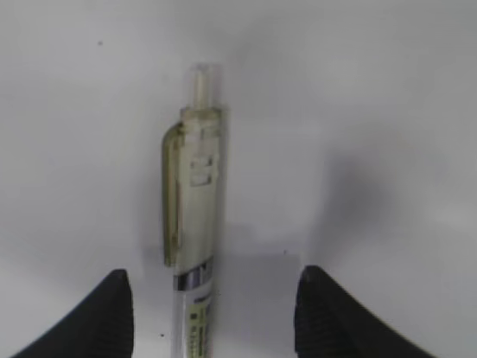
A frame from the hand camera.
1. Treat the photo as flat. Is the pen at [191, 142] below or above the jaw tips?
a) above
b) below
a
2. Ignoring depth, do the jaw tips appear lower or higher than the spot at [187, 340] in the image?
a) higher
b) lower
a
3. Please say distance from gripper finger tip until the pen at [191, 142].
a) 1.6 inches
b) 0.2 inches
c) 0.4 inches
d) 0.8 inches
a
